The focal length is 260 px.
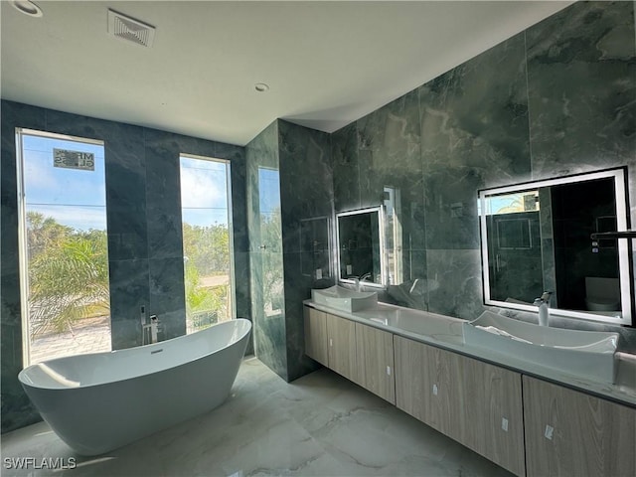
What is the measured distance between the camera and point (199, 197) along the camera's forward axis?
3457 mm

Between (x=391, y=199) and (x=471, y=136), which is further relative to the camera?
(x=391, y=199)

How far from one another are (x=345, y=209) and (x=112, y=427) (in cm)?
293

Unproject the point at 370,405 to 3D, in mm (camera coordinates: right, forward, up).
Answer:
(499, 2482, -1602)

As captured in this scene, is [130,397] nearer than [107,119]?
Yes

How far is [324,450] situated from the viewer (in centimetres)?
197

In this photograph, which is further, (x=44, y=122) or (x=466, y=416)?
(x=44, y=122)

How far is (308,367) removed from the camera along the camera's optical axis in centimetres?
312

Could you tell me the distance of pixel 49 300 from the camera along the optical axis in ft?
8.32

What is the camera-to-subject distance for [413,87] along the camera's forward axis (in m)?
2.41

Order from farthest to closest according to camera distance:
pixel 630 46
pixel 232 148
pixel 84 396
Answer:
pixel 232 148
pixel 84 396
pixel 630 46

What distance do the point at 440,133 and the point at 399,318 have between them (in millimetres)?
1645

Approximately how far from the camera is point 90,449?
1962mm

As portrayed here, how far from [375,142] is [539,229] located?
67.2 inches

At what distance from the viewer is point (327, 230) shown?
11.1 ft

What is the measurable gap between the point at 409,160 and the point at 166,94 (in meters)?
2.33

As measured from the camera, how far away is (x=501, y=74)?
1.86 m

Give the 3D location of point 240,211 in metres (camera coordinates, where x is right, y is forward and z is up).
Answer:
(-1.11, 3.75, 0.40)

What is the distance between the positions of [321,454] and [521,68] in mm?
3088

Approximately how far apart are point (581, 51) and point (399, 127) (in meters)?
1.28

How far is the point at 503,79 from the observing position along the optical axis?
1854 millimetres

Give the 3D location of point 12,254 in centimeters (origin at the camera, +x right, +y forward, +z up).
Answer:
(-275, 234, -15)

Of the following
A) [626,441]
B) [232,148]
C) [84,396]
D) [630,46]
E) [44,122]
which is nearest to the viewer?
[626,441]
